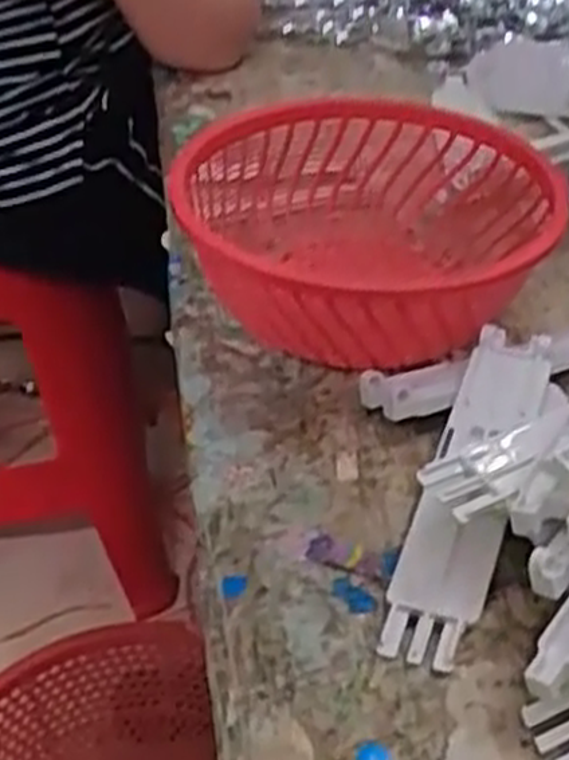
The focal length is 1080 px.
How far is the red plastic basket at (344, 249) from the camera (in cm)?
59.9
